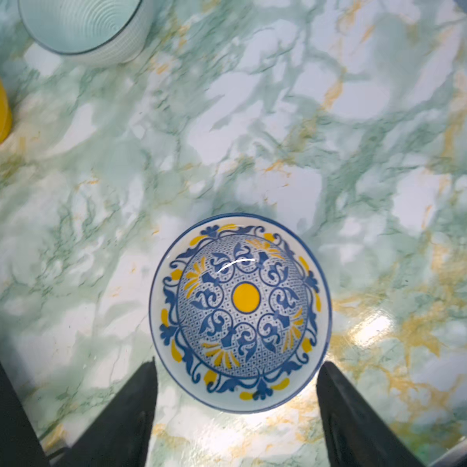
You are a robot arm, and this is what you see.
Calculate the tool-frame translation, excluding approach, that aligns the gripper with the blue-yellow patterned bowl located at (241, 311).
Right: 0.9 centimetres and down: 6.5 centimetres.

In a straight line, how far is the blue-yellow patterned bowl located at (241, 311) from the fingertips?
12.0 centimetres.

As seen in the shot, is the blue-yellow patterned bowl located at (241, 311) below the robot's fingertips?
No.

